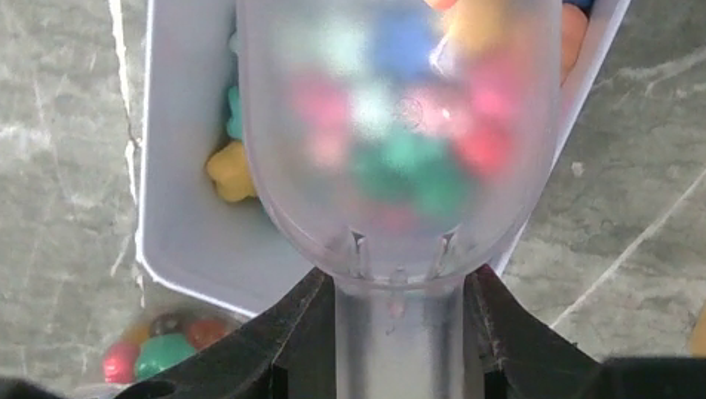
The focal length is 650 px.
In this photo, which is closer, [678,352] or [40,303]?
[678,352]

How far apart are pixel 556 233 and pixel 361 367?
0.377 feet

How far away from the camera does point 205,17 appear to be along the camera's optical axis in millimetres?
176

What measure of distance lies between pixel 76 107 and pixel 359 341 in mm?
170

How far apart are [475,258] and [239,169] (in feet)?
0.328

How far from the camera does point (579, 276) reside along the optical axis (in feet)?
0.741

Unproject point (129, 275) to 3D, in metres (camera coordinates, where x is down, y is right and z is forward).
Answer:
(0.032, -0.094, 0.287)

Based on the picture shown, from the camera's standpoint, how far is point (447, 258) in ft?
0.423

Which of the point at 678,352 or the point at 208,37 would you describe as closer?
the point at 208,37

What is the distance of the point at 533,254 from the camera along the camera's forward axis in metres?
0.227

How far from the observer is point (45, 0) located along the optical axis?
0.760 ft

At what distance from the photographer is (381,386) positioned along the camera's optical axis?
131mm

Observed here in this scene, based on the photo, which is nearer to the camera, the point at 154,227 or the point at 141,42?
the point at 154,227

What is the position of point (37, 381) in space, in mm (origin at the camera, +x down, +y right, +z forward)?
(91, -156, 343)

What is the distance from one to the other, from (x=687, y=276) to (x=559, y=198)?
5.4 cm

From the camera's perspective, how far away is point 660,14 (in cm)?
17.5

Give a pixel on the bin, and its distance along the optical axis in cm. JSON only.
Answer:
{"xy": [180, 132], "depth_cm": 19.0}

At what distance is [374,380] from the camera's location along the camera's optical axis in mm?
131

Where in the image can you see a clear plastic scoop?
(396, 60)
